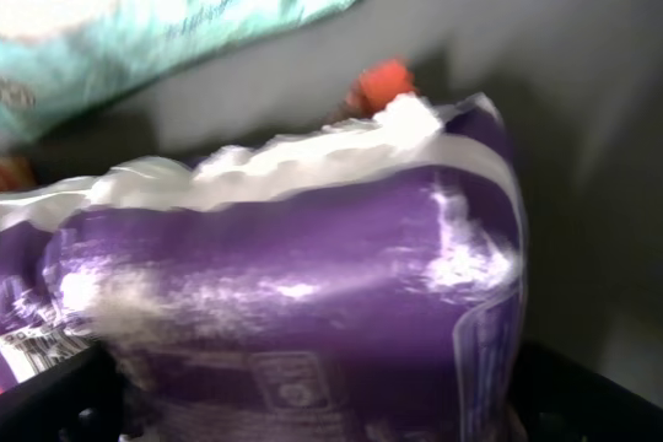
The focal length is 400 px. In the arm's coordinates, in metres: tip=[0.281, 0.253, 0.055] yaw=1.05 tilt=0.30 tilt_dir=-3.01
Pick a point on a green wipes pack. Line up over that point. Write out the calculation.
Green wipes pack: at (39, 57)
Spot straight below the gripper: (316, 362)
Error right in the picture ≈ -0.076 m
Error up in the picture ≈ 0.073 m
Picture right, in the arm's axes = (cos(yaw), sin(yaw)) = (cos(1.05), sin(1.05)) = (0.498, 0.867)
Picture up, in the arm's axes = (-sin(yaw), cos(yaw)) = (-0.867, 0.498)
Move = error right × picture right + error up × picture up = -0.076 × (0.498, 0.867) + 0.073 × (-0.867, 0.498) = (-0.101, -0.030) m
Target = tip + move = (0.281, 0.253) + (-0.101, -0.030) = (0.180, 0.223) m
Length of the move = √((-0.101)² + (-0.030)²) = 0.105 m
Lined up before the move (within 0.02 m)? 0.105 ≥ 0.02, so no
